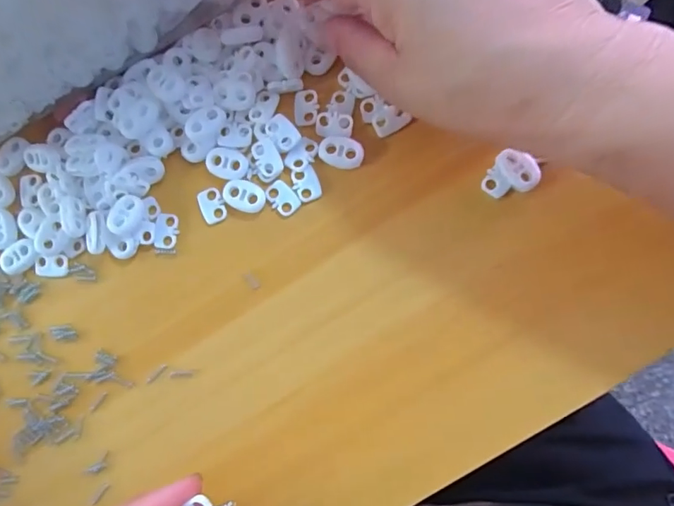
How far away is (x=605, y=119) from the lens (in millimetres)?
166

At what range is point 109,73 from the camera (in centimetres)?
23.5

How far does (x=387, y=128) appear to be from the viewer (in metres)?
0.241

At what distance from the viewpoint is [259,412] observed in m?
0.228

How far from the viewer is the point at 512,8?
0.536ft

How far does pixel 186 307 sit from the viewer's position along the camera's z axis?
234mm

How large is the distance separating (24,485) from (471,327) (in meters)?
0.241

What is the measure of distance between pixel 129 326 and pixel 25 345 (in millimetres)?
58

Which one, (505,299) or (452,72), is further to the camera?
(505,299)

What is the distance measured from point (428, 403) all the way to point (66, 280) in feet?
0.639

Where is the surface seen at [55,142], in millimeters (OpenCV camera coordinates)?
(-152, -60, 240)

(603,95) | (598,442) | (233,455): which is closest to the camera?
(603,95)

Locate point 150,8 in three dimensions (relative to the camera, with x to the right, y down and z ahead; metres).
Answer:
(-0.086, -0.112, 0.212)

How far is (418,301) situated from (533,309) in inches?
2.06

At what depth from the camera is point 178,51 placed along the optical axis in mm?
235

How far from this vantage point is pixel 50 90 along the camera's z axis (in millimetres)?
225

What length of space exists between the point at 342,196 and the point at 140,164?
10.4cm

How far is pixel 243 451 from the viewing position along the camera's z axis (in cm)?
22.5

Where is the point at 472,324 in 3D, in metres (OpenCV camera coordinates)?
(0.064, 0.035, 0.235)

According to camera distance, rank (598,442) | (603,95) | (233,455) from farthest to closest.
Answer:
(598,442) > (233,455) > (603,95)

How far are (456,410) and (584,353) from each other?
0.208 ft
